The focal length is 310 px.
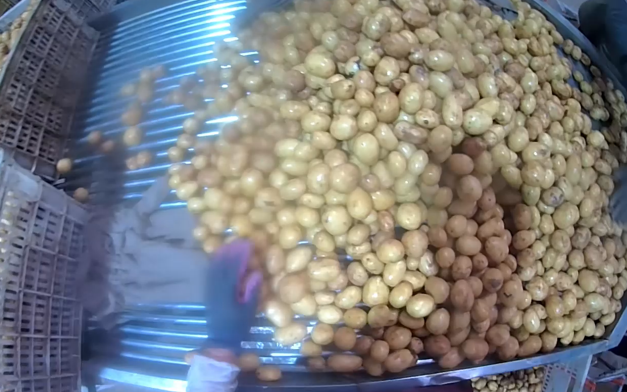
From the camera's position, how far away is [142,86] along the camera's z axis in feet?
2.00

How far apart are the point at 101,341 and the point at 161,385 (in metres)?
0.17

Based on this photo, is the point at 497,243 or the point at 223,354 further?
the point at 497,243

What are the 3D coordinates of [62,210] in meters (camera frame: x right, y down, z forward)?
(-0.485, 0.009, 0.465)

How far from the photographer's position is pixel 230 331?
1.346ft

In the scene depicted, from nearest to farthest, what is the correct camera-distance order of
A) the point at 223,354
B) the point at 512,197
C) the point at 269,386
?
the point at 223,354 < the point at 269,386 < the point at 512,197

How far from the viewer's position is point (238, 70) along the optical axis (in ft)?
1.99

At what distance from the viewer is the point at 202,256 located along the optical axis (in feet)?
1.68

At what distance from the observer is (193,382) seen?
1.171ft

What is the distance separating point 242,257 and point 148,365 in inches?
13.17

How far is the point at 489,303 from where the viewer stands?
1.501 ft

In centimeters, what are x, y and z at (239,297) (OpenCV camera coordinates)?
(-10.7, 14.6, 43.0)

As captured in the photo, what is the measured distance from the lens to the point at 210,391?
34.4cm

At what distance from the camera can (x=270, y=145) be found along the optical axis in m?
0.52

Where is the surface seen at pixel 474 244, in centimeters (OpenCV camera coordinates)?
(26.8, 7.3, 46.8)

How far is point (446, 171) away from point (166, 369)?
0.64 m

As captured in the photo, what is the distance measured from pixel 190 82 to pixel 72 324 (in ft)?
1.87

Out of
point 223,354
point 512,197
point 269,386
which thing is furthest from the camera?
point 512,197

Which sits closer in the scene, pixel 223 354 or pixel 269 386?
pixel 223 354

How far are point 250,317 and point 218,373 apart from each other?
0.10 m

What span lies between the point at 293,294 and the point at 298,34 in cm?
46.4

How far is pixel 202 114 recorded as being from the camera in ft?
1.90
